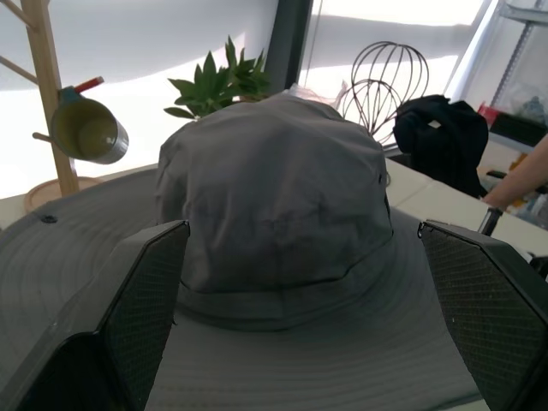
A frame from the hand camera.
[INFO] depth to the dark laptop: Not visible.
